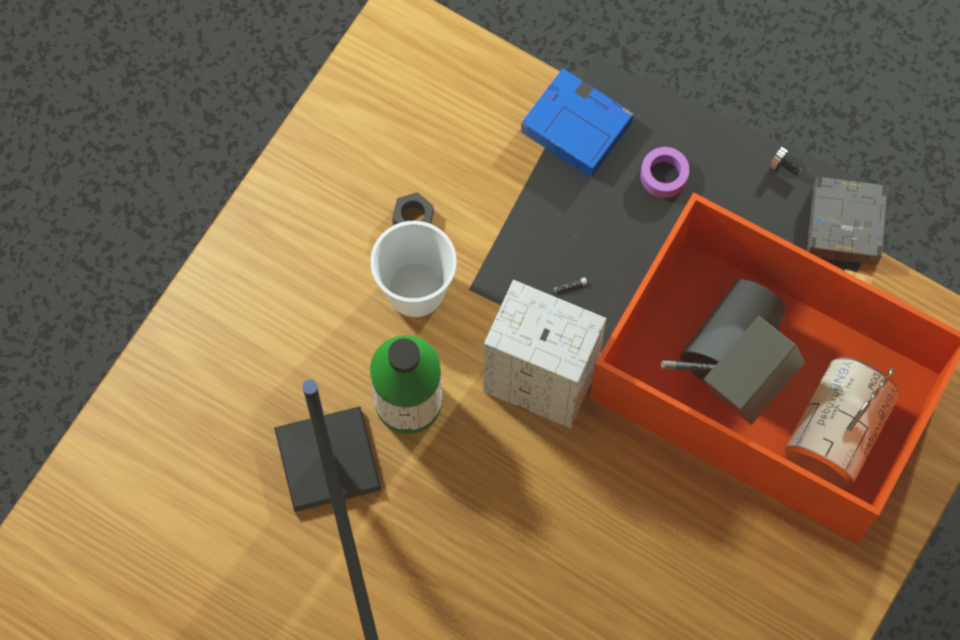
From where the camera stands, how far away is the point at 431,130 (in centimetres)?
229.9

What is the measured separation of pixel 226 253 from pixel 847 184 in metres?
0.639

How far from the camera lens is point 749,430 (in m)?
2.196

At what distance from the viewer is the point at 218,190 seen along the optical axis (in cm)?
306.0

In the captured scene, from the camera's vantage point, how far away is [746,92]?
3.109 m

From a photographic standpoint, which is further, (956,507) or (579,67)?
(579,67)

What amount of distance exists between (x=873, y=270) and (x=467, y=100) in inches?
17.95

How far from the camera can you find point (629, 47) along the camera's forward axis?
313.0cm

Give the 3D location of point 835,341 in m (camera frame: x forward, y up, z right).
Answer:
(2.225, -0.022, 0.359)

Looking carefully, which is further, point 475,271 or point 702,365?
point 475,271

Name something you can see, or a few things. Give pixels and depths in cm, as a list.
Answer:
- cup (413, 266): 224.8 cm
- bolt (784, 163): 227.3 cm

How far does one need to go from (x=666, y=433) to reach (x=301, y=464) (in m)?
0.361

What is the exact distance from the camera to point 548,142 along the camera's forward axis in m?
2.274

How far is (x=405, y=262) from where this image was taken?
224.2 centimetres

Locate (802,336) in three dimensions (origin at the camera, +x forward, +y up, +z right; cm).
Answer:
(222.7, -1.7, 32.6)

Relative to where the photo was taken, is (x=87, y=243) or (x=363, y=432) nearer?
(x=363, y=432)

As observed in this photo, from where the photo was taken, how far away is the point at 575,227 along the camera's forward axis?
7.434 feet

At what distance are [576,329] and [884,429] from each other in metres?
0.354
